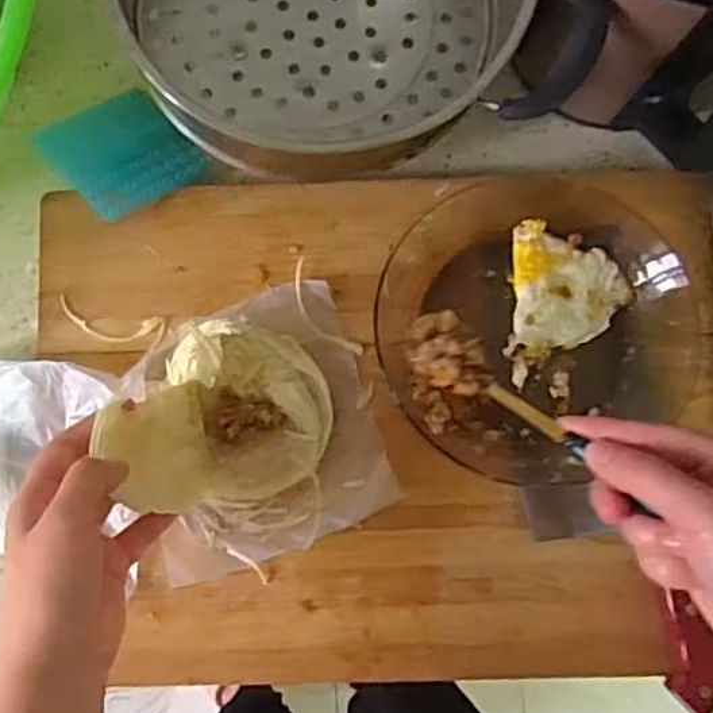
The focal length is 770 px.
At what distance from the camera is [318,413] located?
1.593ft

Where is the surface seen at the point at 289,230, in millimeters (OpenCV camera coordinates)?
(-46, -86, 520)

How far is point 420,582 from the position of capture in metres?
0.490

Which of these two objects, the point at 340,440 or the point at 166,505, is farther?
the point at 340,440

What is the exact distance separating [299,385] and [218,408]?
0.053 m

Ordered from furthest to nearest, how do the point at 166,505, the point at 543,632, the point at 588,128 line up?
the point at 588,128 > the point at 543,632 > the point at 166,505

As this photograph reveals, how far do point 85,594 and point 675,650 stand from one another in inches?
13.54

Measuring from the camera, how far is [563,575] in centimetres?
49.1

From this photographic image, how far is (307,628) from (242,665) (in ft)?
0.148

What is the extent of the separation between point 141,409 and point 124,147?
186 millimetres

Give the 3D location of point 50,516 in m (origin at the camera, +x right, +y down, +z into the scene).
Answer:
(-0.147, 0.077, 0.356)

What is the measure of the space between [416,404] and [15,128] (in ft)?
1.133

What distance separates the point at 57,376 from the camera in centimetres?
47.2

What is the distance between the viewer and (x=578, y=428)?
40.8 centimetres

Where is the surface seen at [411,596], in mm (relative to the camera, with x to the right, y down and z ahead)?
(32, 148, 489)

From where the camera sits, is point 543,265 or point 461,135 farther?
point 461,135

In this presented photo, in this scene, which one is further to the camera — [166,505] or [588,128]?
[588,128]

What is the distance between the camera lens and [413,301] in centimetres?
51.4

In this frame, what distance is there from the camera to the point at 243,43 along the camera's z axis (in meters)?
0.515

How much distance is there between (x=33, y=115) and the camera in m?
0.532

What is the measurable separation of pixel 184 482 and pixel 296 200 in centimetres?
20.5

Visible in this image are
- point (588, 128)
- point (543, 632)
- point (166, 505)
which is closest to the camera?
point (166, 505)

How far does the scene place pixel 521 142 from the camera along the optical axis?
1.873ft
